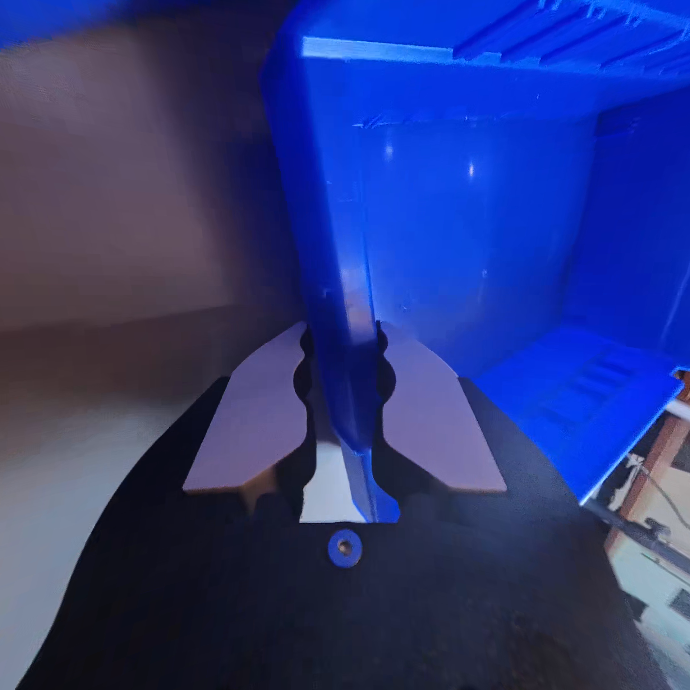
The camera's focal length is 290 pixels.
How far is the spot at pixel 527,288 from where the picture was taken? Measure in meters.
The spot at pixel 527,288 is at a depth of 0.244 m.
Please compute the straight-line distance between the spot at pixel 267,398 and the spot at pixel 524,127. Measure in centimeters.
A string stretched from the spot at pixel 267,398 to the spot at pixel 524,127 would measure 22.8 cm.
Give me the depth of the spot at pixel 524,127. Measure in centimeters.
The range from the camera to the spot at pixel 524,127 is 18.4 cm.
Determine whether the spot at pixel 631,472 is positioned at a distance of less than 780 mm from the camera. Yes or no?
no
